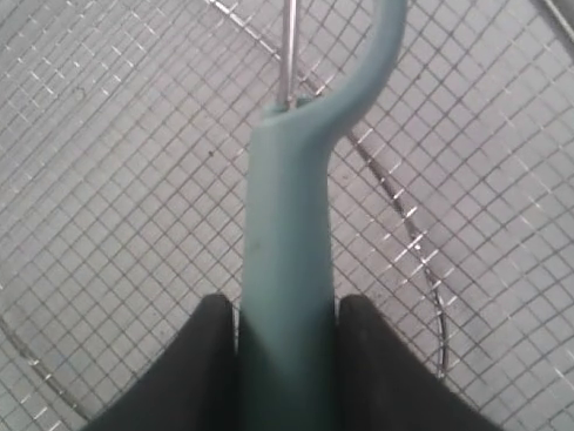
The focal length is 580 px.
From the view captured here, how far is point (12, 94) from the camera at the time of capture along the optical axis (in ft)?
0.65

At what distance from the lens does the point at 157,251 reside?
0.617 ft

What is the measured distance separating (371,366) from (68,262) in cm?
13.5

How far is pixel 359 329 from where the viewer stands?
0.10 m

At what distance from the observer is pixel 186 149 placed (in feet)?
0.62

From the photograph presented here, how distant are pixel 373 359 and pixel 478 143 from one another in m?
0.10

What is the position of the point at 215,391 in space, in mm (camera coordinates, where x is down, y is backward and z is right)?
(28, -95, -12)

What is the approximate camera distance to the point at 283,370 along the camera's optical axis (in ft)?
0.33

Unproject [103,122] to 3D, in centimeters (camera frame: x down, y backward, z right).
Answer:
(-3.1, -19.2, -6.1)

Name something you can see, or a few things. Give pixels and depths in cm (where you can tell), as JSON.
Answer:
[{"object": "basket mesh", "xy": [82, 211]}, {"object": "peeler handle", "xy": [287, 295], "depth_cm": 10.5}]

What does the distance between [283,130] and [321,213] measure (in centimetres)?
1.8

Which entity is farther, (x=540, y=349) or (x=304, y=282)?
(x=540, y=349)

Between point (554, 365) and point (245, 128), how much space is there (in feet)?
0.38

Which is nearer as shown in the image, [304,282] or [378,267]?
[304,282]

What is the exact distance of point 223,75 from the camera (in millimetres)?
186

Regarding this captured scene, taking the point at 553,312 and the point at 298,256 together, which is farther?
the point at 553,312

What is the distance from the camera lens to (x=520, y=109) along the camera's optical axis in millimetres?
169

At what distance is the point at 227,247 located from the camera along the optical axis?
185 mm
